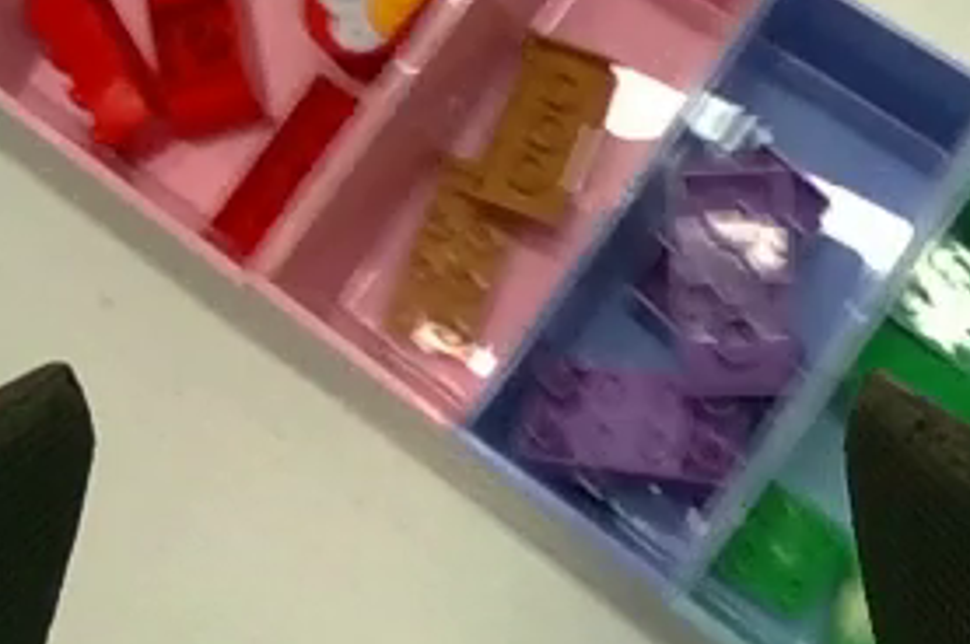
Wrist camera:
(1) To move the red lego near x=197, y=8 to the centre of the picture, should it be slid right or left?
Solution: Right
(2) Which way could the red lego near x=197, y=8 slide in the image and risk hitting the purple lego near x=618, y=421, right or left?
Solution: Right
